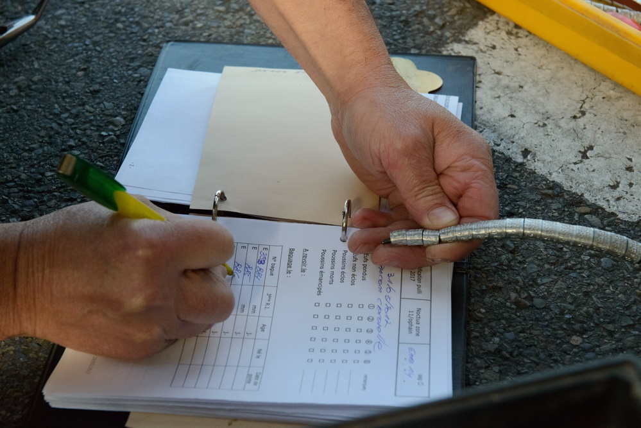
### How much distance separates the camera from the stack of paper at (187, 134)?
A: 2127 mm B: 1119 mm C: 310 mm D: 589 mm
D

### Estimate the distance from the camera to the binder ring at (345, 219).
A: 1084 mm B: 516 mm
B

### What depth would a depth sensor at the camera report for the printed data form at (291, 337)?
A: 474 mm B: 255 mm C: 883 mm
A

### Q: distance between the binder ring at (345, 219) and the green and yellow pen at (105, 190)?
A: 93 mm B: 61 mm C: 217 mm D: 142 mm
D

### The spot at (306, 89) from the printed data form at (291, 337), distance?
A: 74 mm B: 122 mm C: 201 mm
C

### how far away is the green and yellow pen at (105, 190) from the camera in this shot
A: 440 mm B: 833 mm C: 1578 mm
A

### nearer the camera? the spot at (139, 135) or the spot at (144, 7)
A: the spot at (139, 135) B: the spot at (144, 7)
A

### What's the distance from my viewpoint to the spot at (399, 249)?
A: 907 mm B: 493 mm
B

